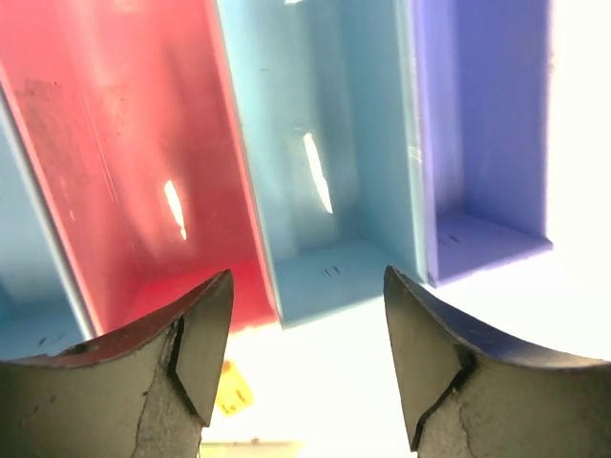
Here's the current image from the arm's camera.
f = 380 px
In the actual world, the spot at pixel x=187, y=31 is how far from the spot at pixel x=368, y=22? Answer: 0.093m
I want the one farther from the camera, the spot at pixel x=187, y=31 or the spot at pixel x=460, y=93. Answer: the spot at pixel x=460, y=93
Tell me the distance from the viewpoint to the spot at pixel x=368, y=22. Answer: 0.176m
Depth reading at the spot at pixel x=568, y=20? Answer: 0.250m
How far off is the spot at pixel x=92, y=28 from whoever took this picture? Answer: 0.184m
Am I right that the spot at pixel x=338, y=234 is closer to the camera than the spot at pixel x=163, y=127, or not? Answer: no
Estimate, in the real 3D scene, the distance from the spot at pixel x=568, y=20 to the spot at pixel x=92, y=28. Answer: 0.293m
